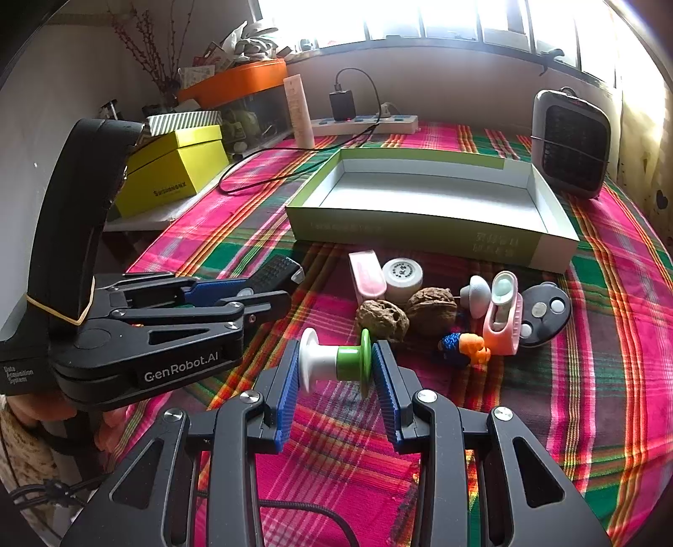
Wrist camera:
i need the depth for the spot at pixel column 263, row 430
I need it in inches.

The depth is 2.7 in.

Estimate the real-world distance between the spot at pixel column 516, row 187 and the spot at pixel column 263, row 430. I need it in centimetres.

Roughly 33.0 cm.

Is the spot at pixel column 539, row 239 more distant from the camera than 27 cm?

No.

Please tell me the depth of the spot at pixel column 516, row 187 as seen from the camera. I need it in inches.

9.3 in, roughly.

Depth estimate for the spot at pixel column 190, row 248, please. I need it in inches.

10.6 in, roughly.

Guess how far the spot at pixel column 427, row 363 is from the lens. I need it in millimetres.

About 133 mm.

